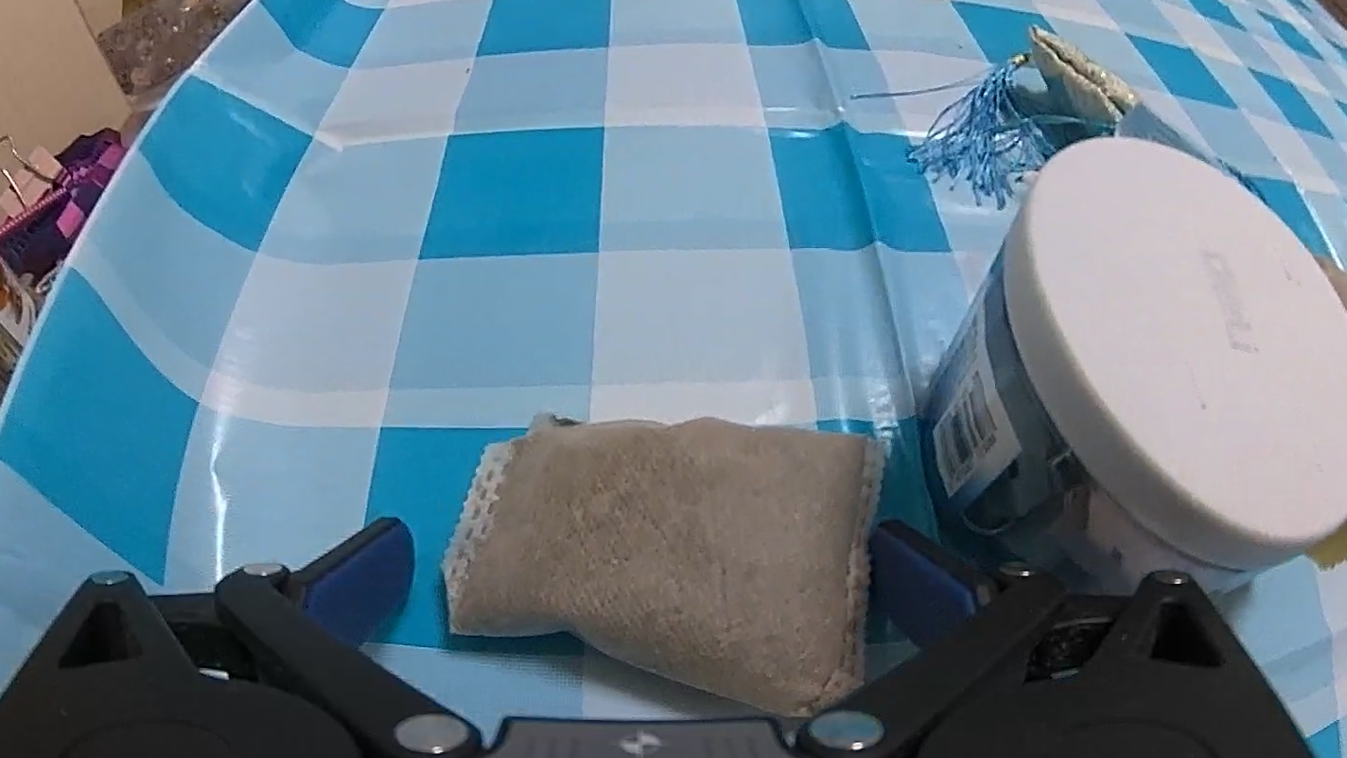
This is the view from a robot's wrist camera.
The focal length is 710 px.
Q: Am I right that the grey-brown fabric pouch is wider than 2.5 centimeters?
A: Yes.
